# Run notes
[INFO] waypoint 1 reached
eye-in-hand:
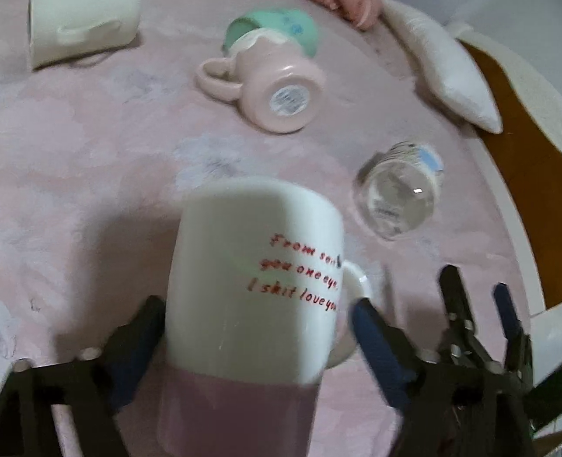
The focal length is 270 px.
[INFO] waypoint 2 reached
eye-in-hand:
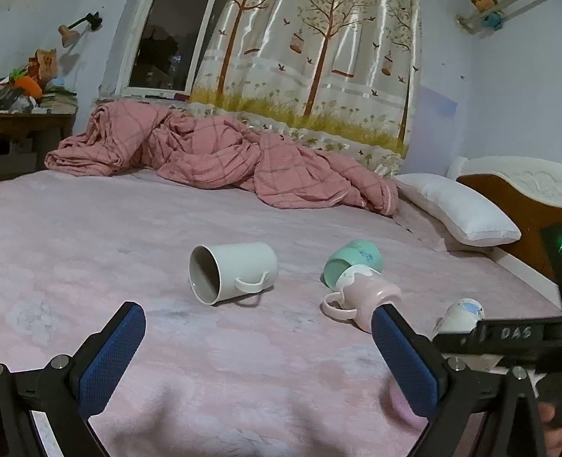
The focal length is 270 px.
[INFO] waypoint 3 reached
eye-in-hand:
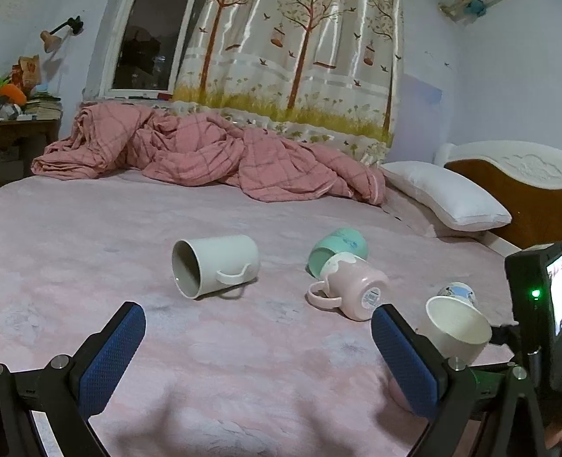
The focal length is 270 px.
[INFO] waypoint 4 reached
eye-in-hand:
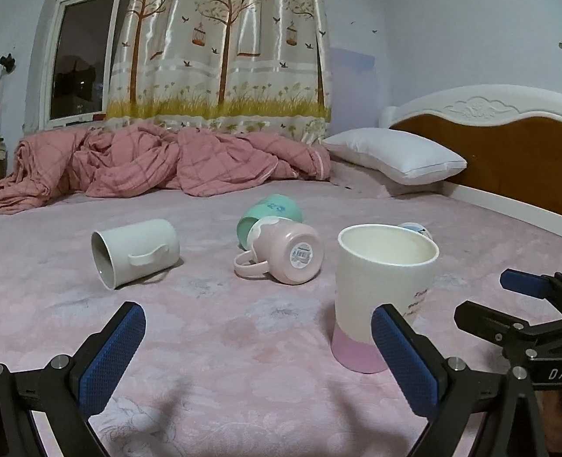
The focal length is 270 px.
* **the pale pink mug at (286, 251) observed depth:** 13 inches
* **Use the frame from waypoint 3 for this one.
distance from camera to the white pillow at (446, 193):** 35 inches
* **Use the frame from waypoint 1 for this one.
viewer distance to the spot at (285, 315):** 3 inches
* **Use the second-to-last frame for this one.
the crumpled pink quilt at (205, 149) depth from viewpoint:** 38 inches
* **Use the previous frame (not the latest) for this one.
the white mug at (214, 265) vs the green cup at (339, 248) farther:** the green cup
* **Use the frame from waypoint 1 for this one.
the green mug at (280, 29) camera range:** 9 inches
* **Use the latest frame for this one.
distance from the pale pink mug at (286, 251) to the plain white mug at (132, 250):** 7 inches
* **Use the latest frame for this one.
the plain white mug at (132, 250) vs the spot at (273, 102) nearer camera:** the plain white mug at (132, 250)
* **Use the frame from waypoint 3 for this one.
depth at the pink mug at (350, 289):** 14 inches
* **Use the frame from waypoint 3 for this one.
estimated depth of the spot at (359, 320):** 14 inches
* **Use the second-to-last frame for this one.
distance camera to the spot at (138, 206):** 24 inches
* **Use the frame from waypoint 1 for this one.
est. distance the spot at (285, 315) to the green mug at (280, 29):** 11 inches
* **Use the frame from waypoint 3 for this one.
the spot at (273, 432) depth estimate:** 7 inches
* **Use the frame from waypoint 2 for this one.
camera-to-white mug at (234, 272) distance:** 13 inches
